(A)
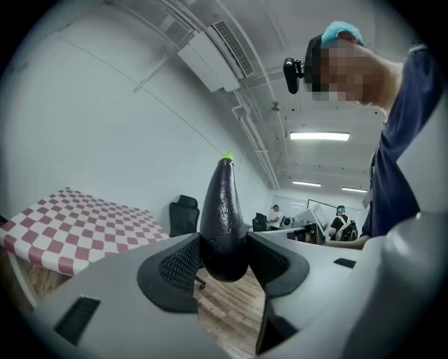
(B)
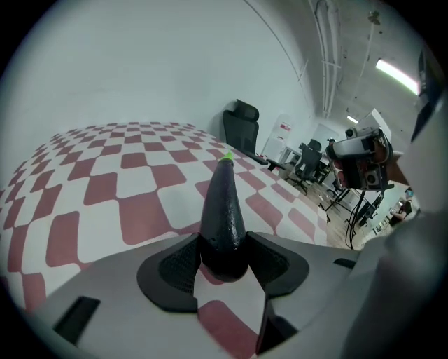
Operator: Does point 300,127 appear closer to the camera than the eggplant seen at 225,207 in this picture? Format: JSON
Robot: {"result": false}
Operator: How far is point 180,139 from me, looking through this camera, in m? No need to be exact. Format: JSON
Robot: {"result_m": 0.4}
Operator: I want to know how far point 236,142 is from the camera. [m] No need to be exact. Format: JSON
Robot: {"result_m": 1.0}
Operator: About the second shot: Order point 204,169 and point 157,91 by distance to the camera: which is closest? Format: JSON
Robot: {"result": "point 204,169"}
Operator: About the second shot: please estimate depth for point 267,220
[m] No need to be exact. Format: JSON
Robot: {"result_m": 0.2}
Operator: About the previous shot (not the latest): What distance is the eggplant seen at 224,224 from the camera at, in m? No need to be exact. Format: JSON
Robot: {"result_m": 0.1}
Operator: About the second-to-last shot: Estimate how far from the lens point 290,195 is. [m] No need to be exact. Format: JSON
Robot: {"result_m": 4.8}
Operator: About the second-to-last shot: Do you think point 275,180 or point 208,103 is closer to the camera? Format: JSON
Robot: {"result": "point 208,103"}
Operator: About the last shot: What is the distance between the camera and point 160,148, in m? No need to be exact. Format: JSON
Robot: {"result_m": 0.3}
